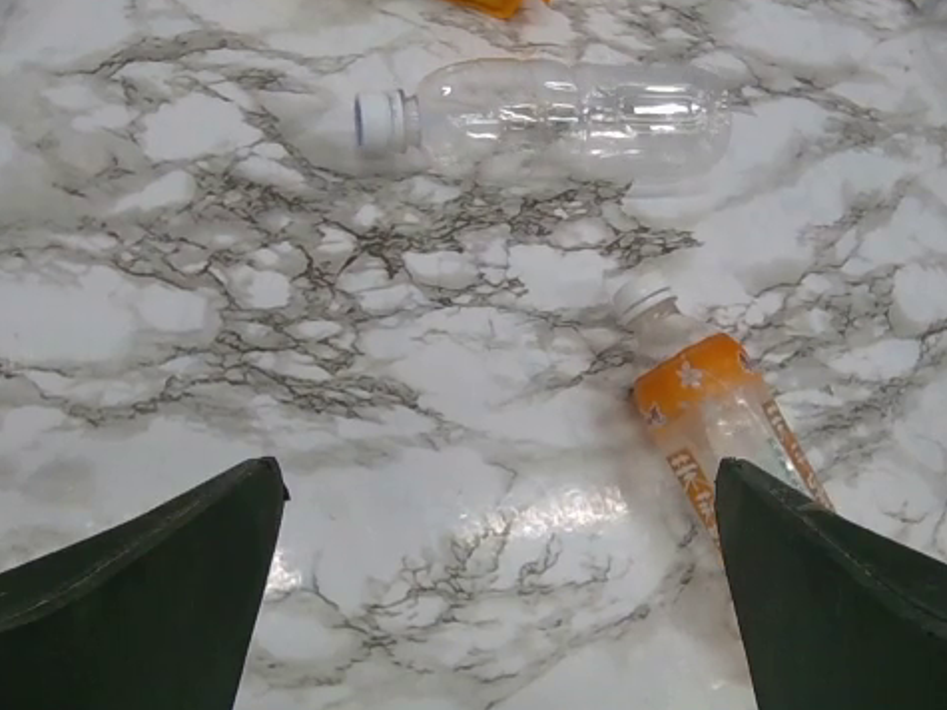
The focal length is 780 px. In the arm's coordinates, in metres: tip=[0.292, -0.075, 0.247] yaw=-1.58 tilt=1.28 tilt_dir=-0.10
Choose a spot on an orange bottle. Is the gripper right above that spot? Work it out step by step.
Orange bottle: at (718, 425)
Where the gripper would land: (365, 606)
Error right in the image ≈ 0.154 m
Error up in the image ≈ 0.081 m
Image right, in the arm's axes = (cos(yaw), sin(yaw)) = (cos(-1.58), sin(-1.58)) = (-0.009, -1.000)
Image up, in the arm's axes = (-sin(yaw), cos(yaw)) = (1.000, -0.009)
Move = error right × image right + error up × image up = 0.154 × (-0.009, -1.000) + 0.081 × (1.000, -0.009) = (0.080, -0.155) m
Goal = tip + move = (0.292, -0.075) + (0.080, -0.155) = (0.372, -0.230) m
Length of the move = √(0.080² + (-0.155)²) = 0.174 m
Lined up (within 0.02 m)? 0.174 ≥ 0.02, so no
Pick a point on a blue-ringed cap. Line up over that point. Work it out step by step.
Blue-ringed cap: at (377, 122)
Where the gripper would land: (365, 606)
Error right in the image ≈ -0.015 m
Error up in the image ≈ 0.231 m
Image right, in the arm's axes = (cos(yaw), sin(yaw)) = (cos(-1.58), sin(-1.58)) = (-0.009, -1.000)
Image up, in the arm's axes = (-sin(yaw), cos(yaw)) = (1.000, -0.009)
Move = error right × image right + error up × image up = -0.015 × (-0.009, -1.000) + 0.231 × (1.000, -0.009) = (0.231, 0.013) m
Goal = tip + move = (0.292, -0.075) + (0.231, 0.013) = (0.523, -0.062) m
Length of the move = √(0.231² + 0.013²) = 0.231 m
Lined up to begin with (within 0.02 m)? 0.231 ≥ 0.02, so no
